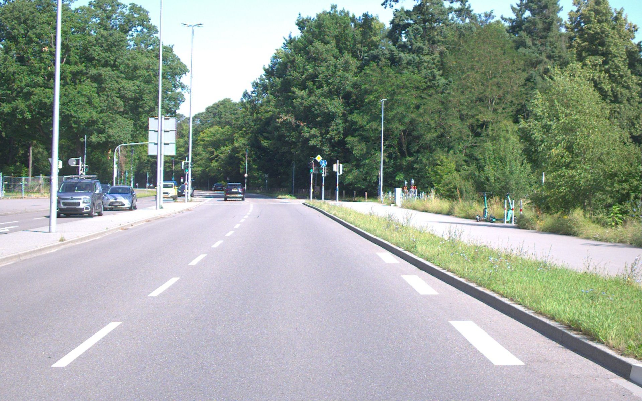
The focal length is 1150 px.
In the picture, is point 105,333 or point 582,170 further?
point 582,170

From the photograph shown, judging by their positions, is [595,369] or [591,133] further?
[591,133]

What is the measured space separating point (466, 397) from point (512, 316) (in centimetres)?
492

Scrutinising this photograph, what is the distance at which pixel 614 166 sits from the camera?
33.6m

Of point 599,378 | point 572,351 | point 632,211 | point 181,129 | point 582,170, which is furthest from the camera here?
point 181,129

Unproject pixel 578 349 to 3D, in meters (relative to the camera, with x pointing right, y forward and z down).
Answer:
(2.36, 10.43, 1.39)

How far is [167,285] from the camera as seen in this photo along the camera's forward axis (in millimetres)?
17119

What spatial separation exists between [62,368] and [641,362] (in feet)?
15.4

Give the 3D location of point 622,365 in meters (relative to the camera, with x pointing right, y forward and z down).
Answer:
(2.42, 9.13, 1.34)

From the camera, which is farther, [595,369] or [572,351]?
[572,351]

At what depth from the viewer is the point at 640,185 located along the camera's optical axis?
110ft

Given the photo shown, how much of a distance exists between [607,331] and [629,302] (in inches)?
94.0

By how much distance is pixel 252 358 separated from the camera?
1005 centimetres

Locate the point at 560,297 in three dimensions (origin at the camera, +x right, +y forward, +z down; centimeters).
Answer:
(271, 1284, 113)

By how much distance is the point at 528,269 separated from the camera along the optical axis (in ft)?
55.1

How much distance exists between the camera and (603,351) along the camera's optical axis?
9718 mm

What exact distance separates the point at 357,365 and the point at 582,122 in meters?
31.0

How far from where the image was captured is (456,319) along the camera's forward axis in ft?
41.9

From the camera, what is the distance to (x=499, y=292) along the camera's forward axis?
14647mm

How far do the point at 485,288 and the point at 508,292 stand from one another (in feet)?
3.68

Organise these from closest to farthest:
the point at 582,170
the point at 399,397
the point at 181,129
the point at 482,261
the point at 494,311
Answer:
the point at 399,397
the point at 494,311
the point at 482,261
the point at 582,170
the point at 181,129

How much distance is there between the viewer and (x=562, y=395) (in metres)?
8.24

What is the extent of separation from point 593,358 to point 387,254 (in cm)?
1382
